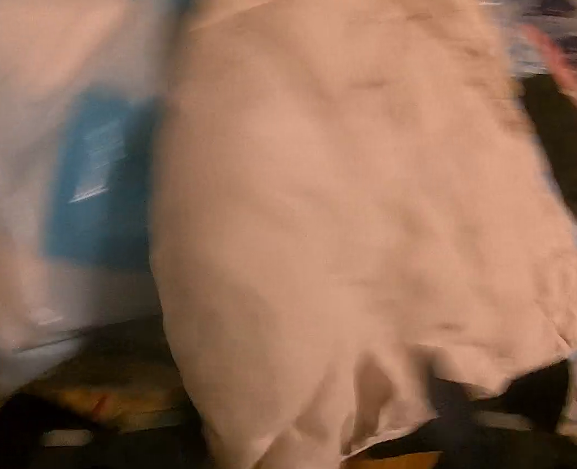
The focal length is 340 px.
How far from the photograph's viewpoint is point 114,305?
117 millimetres

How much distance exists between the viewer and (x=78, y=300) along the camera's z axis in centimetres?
10.7

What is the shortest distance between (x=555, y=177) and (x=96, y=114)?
3.099 ft

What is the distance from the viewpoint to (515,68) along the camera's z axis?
78.9 cm

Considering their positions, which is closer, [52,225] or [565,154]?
[52,225]

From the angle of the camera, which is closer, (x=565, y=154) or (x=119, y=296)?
(x=119, y=296)

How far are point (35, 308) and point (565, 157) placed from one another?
100.1cm

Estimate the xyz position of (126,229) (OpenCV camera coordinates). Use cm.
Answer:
(-6.0, -0.3, 11.7)

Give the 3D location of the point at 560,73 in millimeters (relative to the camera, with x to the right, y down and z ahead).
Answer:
(1237, -814, 1089)

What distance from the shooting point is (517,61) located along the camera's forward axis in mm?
813

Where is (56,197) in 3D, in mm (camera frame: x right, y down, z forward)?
(-83, -15, 101)

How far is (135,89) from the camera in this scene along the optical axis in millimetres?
124

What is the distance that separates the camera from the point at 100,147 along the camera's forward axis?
0.11m

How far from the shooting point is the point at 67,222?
0.10 m

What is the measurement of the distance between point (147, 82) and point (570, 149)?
95.1 cm

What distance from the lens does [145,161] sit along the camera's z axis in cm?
12.3

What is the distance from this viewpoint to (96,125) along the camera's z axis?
0.364 ft

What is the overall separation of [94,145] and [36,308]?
0.205ft

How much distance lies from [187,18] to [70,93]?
76 mm

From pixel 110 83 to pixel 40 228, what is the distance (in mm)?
63
